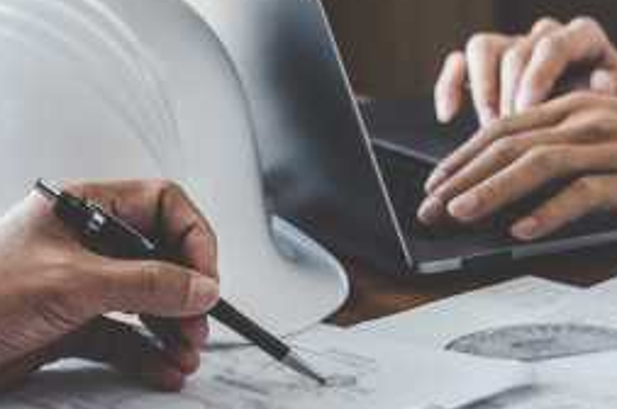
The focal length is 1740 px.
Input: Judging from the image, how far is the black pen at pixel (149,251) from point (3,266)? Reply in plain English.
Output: Estimated: 6.0 cm.
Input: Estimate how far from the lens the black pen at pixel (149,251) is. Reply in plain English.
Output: 71.3 cm from the camera.
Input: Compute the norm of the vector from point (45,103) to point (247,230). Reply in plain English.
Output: 11.1 cm or so.
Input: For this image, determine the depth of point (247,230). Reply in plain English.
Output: I'd say 80.1 cm.
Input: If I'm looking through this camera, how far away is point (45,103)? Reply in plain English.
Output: Point (45,103) sits about 75.3 cm away.
